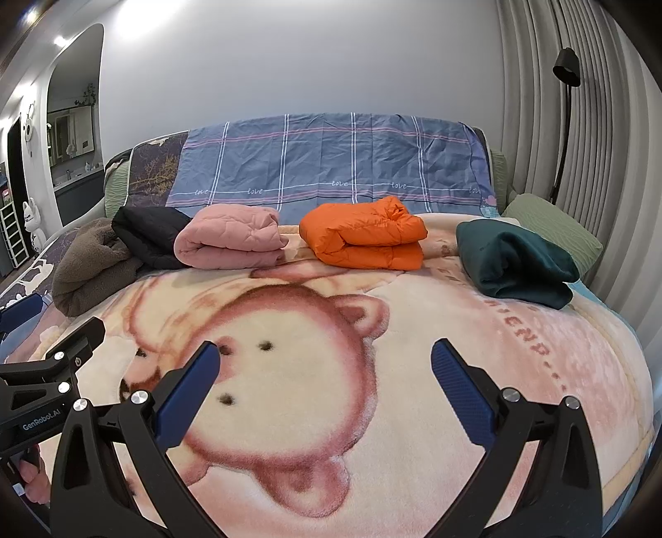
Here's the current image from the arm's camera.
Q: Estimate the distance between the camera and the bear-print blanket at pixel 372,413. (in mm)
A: 226 mm
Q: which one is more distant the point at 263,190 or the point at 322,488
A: The point at 263,190
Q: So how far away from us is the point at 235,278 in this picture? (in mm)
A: 440 mm
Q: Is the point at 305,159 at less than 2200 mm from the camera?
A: Yes
